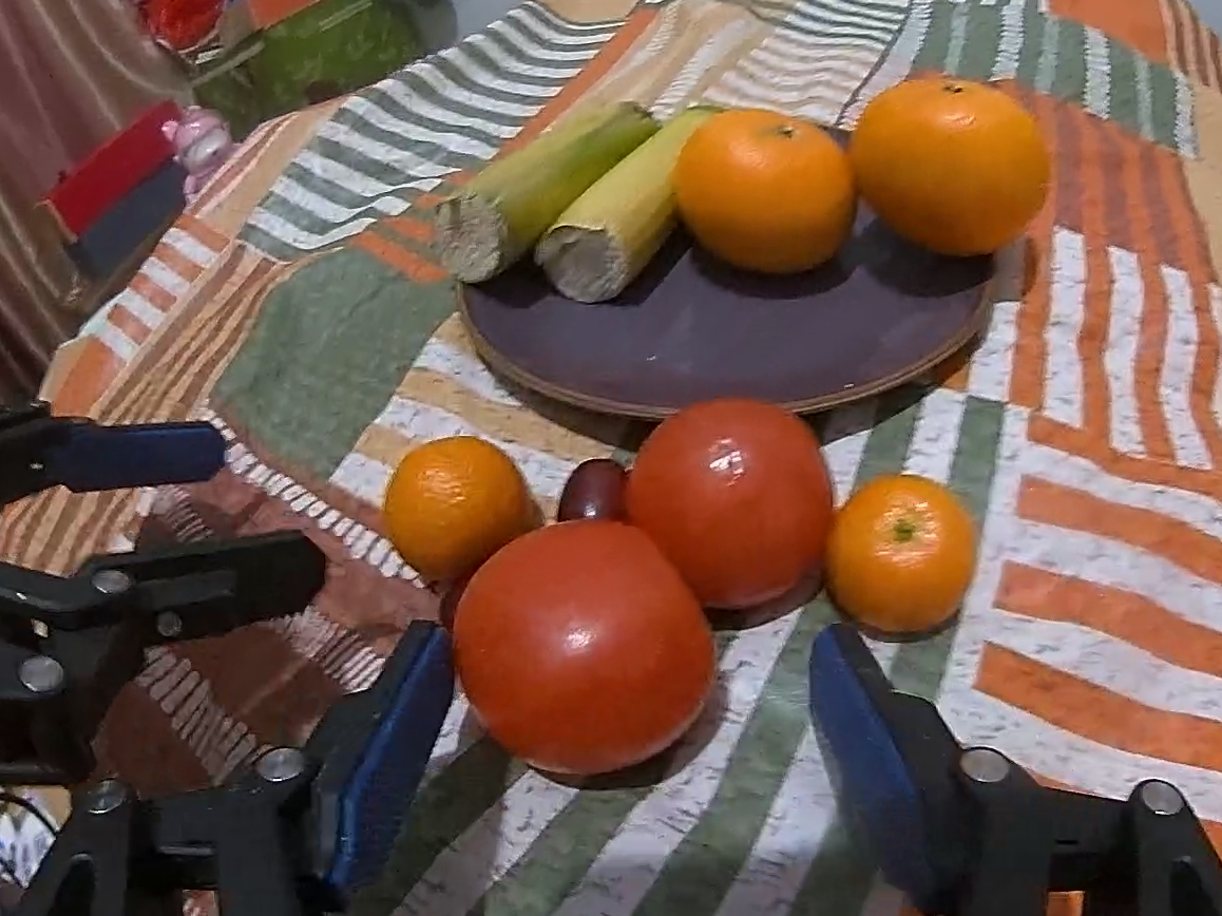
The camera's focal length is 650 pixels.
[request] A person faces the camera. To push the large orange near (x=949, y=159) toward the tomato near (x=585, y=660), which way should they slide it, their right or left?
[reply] right
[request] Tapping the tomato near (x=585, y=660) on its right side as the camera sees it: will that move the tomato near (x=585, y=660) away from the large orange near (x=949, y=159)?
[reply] yes
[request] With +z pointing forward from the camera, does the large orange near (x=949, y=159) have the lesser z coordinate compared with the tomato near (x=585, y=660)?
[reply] no
